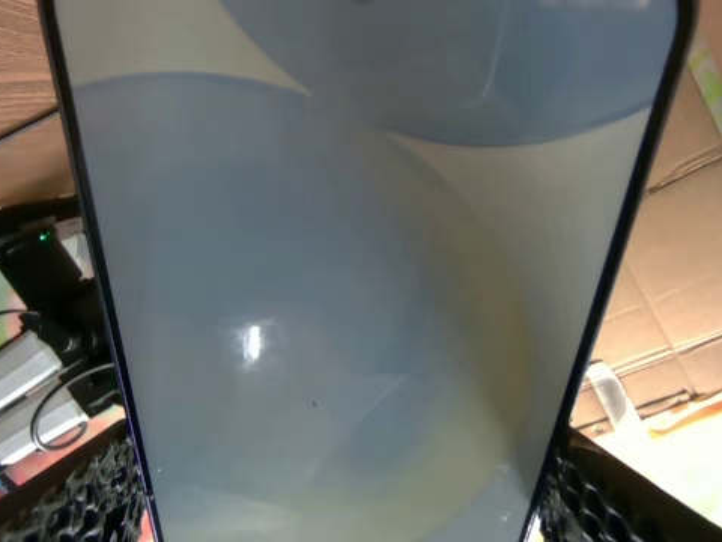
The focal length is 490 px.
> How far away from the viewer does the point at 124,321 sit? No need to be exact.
Around 8 cm.
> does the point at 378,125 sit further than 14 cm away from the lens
No.
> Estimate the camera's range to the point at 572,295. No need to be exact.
Around 8 cm.
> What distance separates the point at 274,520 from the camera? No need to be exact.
Around 10 cm.
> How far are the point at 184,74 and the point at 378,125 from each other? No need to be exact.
Around 3 cm.
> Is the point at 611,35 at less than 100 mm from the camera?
Yes.
